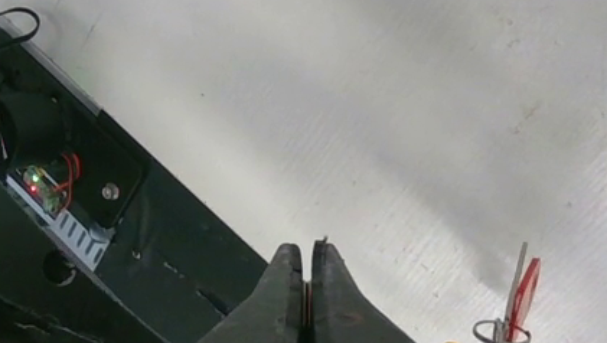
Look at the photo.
Find the real distance, not the image one, between the spot at (486, 72) and the spot at (364, 105).
A. 8cm B. 18cm C. 2cm D. 4cm
-> A
I want to know how far the spot at (486, 72) is from the camera.
A. 153cm B. 76cm C. 38cm D. 19cm
-> C
Which has the larger depth value, the spot at (108, 97) or the spot at (427, 28)?
A. the spot at (427, 28) B. the spot at (108, 97)
-> B
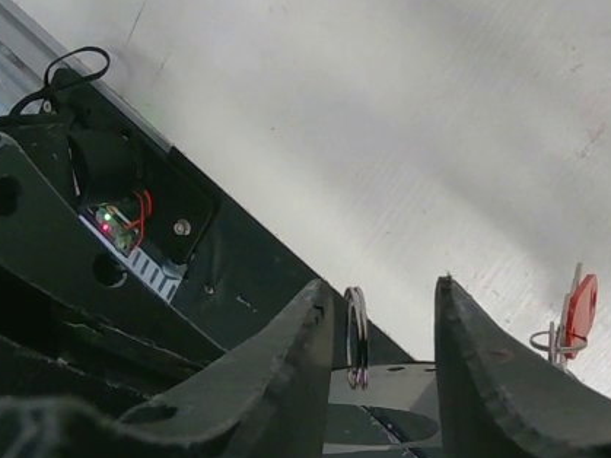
Find the real distance, not the image one, between the spot at (597, 320) and the spot at (528, 150).
A. 12cm B. 22cm C. 6cm
-> A
I want to know how far the spot at (45, 388) is from the camera.
A. 14cm B. 20cm C. 10cm
-> A
Which has the larger depth value, the spot at (597, 320) or the spot at (260, 371)?
A. the spot at (260, 371) B. the spot at (597, 320)
-> B
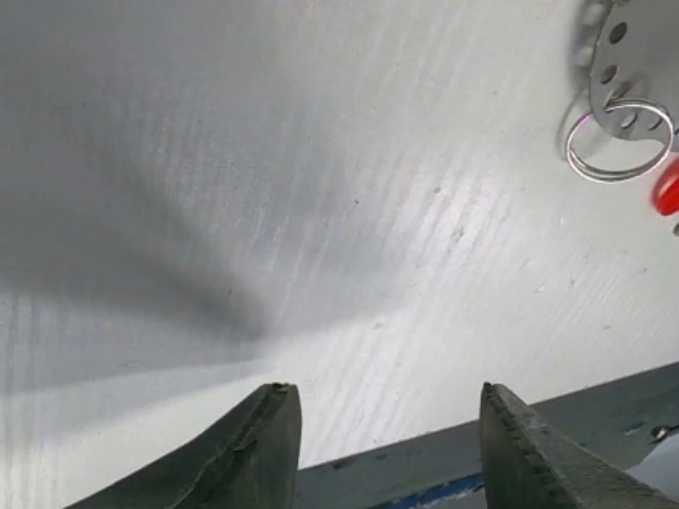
Find the real distance, not the image one, between the spot at (64, 394) and the spot at (54, 270). Round it.
-> 3cm
I want to know how far the spot at (127, 249) is from the camera.
A. 5cm B. 11cm
-> B
Which has the larger depth value, the spot at (54, 270) or the spot at (506, 237)?
A. the spot at (54, 270) B. the spot at (506, 237)
-> B
